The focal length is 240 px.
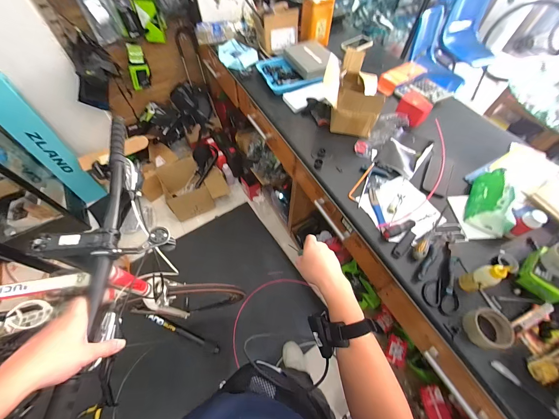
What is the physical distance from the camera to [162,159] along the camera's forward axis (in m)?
1.744

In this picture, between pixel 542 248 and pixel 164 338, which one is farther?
pixel 164 338

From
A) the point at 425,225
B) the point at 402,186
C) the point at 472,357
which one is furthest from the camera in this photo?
the point at 402,186

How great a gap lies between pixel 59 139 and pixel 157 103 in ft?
2.059

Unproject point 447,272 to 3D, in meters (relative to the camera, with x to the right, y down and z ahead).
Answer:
(0.447, 0.167, 0.645)

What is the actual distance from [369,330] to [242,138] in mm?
1357

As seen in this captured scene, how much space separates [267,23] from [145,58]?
0.858m

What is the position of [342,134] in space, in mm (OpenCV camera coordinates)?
(244, -288, 934)

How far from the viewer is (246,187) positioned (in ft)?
5.838

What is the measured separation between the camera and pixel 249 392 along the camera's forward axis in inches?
16.16

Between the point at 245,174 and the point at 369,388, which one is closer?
the point at 369,388

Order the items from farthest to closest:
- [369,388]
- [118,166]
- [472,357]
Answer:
[472,357] → [118,166] → [369,388]

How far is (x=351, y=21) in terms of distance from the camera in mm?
2113

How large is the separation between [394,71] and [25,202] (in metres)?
2.088

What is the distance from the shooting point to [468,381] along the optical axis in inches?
24.06

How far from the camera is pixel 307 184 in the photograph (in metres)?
1.012

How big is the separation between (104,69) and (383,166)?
1413mm

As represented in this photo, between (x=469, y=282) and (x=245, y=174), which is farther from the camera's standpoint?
(x=245, y=174)

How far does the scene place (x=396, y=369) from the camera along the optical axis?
1.163 meters

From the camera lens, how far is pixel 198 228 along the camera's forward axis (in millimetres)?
1633

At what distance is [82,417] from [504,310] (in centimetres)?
174.7

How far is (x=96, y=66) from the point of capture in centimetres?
122.9

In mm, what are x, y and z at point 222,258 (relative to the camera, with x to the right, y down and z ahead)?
(-381, 330, 1624)
